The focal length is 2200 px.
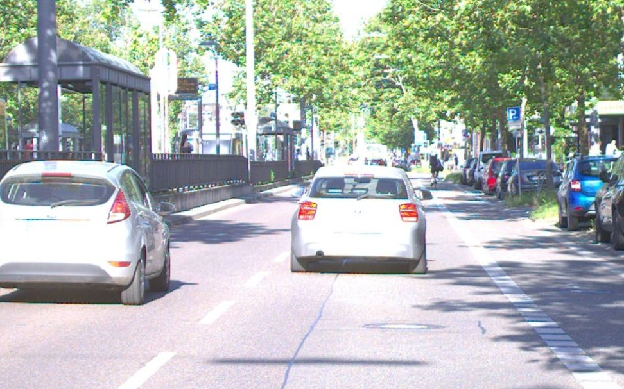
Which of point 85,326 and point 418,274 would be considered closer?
point 85,326

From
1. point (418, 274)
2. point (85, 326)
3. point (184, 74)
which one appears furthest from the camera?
point (184, 74)

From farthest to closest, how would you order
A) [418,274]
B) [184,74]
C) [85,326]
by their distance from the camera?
[184,74], [418,274], [85,326]

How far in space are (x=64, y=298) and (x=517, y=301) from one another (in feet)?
15.2

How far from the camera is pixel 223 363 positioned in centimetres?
1573

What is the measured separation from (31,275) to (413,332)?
438 centimetres

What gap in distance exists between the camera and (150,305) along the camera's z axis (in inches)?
838

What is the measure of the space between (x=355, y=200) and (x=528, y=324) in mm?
8251

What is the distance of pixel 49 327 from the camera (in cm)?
1872

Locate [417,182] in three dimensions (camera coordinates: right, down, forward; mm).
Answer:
(1331, -145, 27742)

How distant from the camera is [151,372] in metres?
15.1

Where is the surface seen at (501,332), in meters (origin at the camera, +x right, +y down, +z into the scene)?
(1.61, 1.18, 18.73)

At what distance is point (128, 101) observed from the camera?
1661 inches

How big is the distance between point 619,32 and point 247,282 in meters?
25.8

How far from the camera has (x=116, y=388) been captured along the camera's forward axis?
46.3 ft

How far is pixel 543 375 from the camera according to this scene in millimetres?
15359

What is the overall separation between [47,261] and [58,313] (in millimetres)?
932

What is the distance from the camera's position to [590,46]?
48.3 m

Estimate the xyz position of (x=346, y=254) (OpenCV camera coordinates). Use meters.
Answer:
(0.44, 0.76, 28.25)

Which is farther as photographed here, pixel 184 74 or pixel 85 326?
pixel 184 74

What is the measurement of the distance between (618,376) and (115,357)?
12.0ft

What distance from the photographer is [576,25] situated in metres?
50.5
